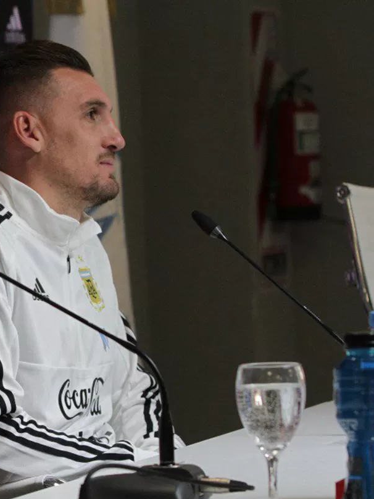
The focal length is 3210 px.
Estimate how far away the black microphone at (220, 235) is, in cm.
410.8
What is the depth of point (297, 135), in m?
6.716
